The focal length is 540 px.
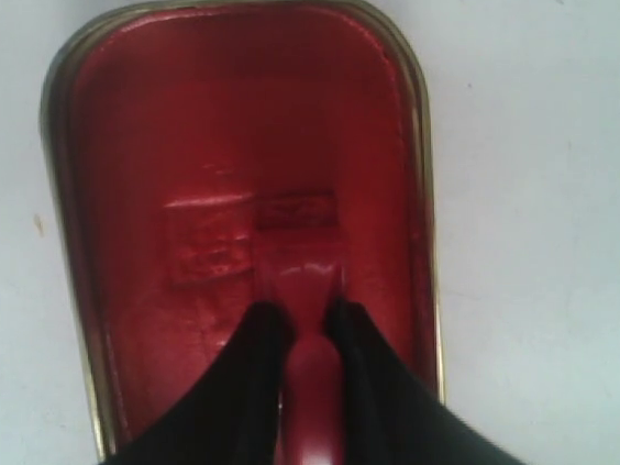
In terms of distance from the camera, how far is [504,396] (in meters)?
0.147

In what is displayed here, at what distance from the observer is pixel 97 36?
0.117m

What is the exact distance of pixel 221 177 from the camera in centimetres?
12.4

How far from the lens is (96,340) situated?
0.437 ft

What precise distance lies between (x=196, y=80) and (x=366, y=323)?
0.211 ft

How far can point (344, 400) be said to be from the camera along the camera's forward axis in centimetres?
9.8

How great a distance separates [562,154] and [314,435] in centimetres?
8.8

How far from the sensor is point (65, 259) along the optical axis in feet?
0.427

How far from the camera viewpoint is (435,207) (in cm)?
13.3

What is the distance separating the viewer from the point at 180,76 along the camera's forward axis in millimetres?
119

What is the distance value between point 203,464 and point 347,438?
39 millimetres

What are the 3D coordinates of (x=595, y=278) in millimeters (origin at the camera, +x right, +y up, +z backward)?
(72, -12, -142)

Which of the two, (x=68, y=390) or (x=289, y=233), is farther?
(x=68, y=390)

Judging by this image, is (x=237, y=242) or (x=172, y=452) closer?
(x=172, y=452)

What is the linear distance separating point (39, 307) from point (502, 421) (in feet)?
0.399

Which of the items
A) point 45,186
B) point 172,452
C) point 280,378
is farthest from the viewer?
point 45,186

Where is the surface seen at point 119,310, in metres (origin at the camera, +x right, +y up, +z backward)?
(-0.046, -0.019, -0.130)

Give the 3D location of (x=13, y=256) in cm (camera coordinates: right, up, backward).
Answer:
(-7.0, -0.6, -12.7)

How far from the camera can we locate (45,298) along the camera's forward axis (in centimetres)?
13.1

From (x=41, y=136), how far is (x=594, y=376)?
151 millimetres

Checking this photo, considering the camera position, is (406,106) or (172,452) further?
(406,106)

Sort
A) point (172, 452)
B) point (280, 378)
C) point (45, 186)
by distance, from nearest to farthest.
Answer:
point (172, 452), point (280, 378), point (45, 186)
